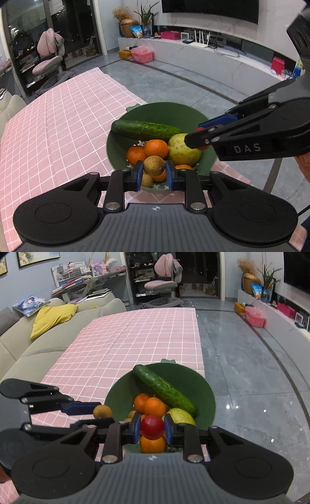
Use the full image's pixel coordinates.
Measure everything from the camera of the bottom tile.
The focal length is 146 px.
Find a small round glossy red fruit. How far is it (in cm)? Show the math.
Pixel: (152, 426)
Endpoints: (152, 415), (152, 440)
Size in pixels = 440 - 415 = 25 px
Real size ~ 2.3 cm
Distance = focal length * real size / size in pixels = 146 * 2.3 / 25 = 13.4 cm
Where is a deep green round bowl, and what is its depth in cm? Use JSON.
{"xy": [203, 386], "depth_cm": 26.3}
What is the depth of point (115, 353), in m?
0.515
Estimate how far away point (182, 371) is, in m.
0.298
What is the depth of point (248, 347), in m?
1.113
